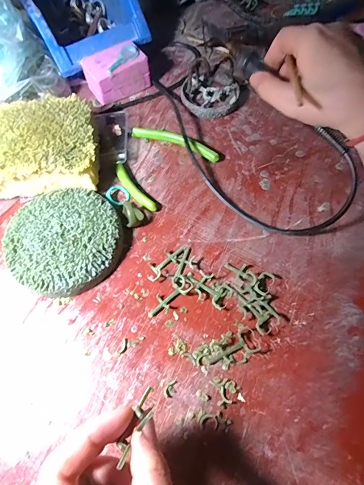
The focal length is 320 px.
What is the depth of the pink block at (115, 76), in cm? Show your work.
Edge pixels: (87, 83), (147, 58)
Real span ≈ 7.9 cm
Span in pixels = √((147 - 87)² + (83 - 58)²) = 65 px
Depth = focal length × real span / span in pixels = 320 × 7.9 / 65 = 38.9 cm
